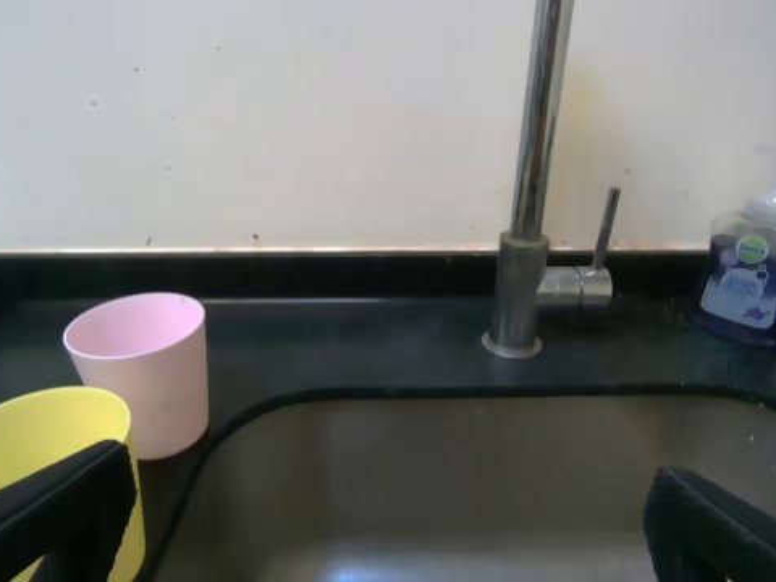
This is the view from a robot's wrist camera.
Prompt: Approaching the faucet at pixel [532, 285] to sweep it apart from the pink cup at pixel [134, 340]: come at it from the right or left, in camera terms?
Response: Left

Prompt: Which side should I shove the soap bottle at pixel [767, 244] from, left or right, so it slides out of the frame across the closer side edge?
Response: Left

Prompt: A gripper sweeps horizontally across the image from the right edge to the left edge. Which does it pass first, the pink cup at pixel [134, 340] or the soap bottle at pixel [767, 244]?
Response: The soap bottle

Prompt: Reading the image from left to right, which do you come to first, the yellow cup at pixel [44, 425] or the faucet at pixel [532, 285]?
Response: The yellow cup

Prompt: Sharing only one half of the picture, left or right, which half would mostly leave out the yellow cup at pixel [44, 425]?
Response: Right

